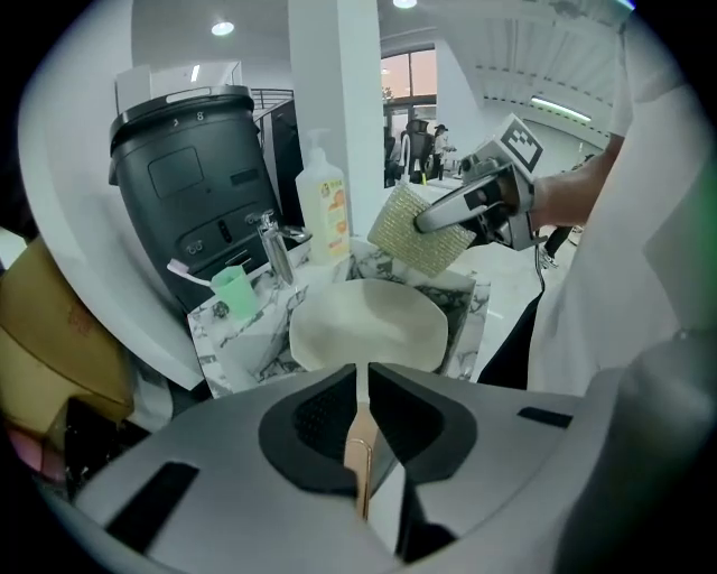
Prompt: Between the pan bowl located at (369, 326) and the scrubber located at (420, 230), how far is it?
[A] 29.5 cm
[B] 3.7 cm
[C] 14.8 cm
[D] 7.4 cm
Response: A

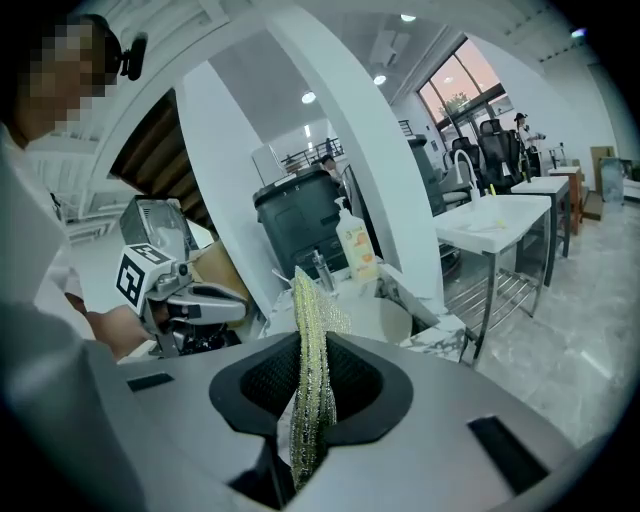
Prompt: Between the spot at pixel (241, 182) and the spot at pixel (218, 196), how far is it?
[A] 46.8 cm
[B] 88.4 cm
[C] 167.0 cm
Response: A

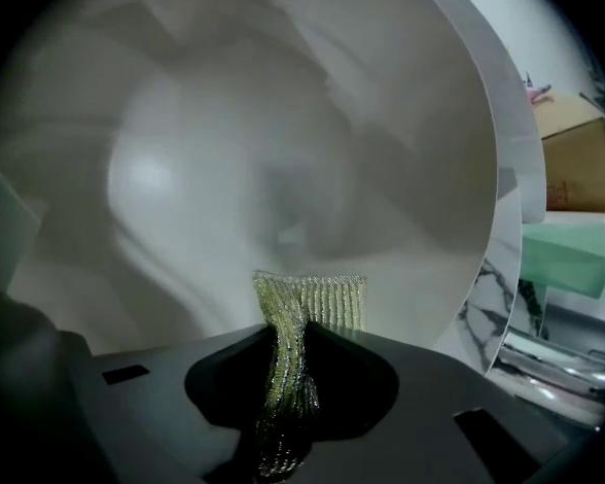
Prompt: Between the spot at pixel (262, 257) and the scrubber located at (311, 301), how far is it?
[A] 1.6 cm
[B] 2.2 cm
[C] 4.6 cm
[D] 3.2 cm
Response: C

